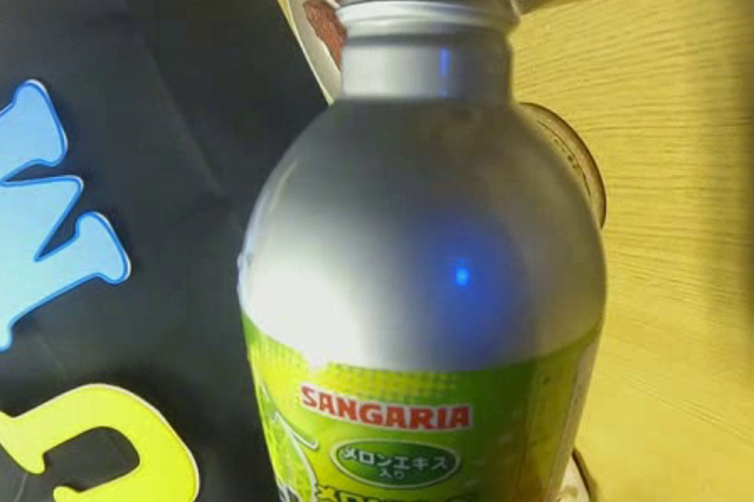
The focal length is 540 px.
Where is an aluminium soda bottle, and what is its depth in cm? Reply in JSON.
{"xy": [421, 261], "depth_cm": 7.0}
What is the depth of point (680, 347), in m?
0.253
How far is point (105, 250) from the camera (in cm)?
64.7
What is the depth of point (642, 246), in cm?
24.5
